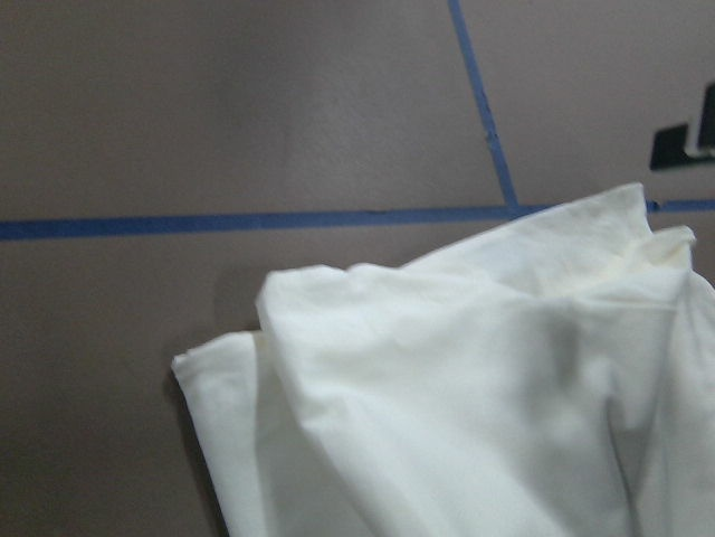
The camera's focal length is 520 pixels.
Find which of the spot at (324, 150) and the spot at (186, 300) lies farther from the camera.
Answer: The spot at (324, 150).
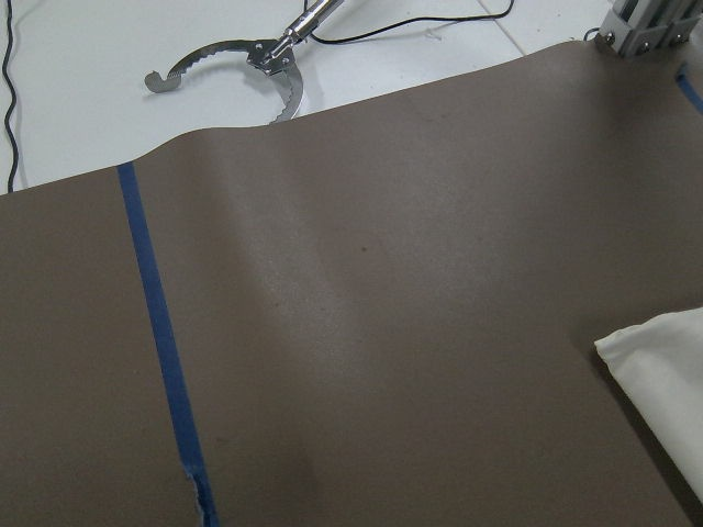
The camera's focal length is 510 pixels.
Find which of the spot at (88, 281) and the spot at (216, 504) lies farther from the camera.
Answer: The spot at (88, 281).
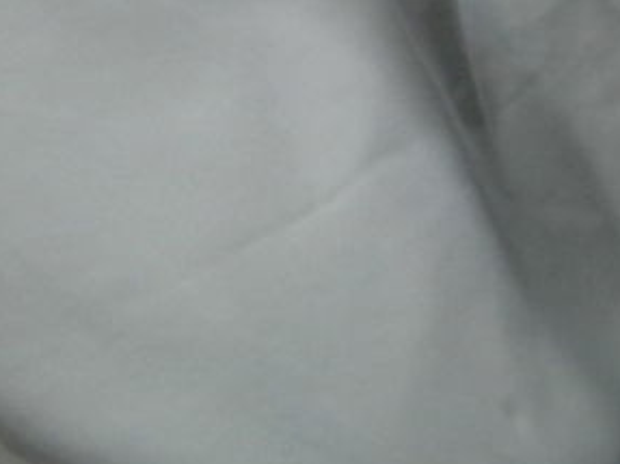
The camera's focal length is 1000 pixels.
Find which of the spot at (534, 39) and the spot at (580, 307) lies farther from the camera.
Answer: The spot at (534, 39).
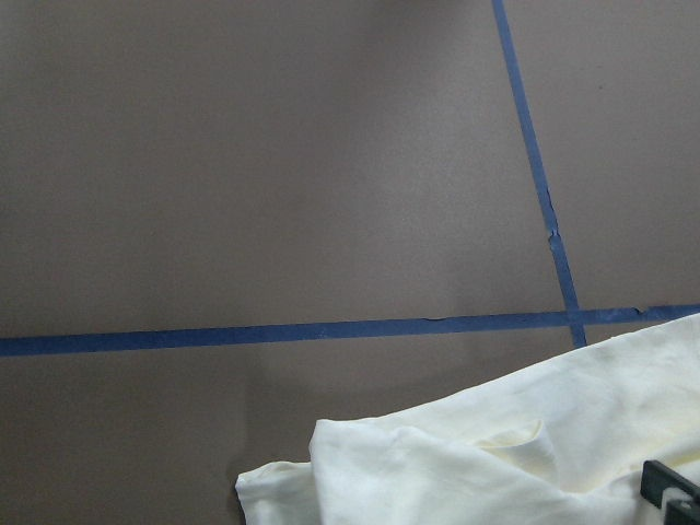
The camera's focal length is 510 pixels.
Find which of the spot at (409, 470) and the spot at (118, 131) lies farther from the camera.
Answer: The spot at (118, 131).
